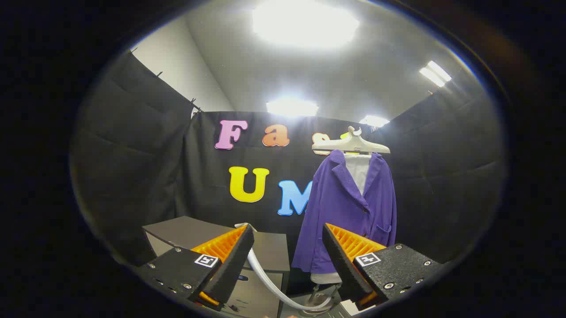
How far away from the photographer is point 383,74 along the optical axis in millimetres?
1377

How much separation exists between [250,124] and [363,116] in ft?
9.45

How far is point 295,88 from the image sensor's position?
7.134ft

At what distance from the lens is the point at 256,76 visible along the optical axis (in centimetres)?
181.1

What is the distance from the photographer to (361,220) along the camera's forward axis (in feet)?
1.48

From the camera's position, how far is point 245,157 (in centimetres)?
108.8

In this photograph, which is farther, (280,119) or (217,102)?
(217,102)

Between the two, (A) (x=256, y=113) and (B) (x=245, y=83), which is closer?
(A) (x=256, y=113)

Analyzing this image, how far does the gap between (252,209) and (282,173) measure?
1.247ft

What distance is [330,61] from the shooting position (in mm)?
1381

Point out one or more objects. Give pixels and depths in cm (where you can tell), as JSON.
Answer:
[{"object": "pale hanger", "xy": [351, 143]}, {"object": "grey box-like cabinet", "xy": [269, 251], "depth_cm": 37.8}, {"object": "darker flat panel", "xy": [181, 232], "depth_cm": 37.7}, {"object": "purple jacket", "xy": [342, 207], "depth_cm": 48.0}, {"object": "thin metal stand", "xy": [319, 289]}, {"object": "white hose", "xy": [261, 271], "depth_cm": 24.0}]

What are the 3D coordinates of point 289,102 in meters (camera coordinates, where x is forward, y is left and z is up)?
(2.622, -0.051, 1.418)

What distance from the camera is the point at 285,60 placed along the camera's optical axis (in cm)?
145.8

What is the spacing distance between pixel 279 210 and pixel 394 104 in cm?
312.4

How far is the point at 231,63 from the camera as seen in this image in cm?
142.3

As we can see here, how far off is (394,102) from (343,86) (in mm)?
1214

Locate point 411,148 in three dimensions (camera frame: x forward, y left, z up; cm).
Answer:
(73.2, -87.1, 13.3)

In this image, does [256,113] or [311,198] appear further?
[256,113]
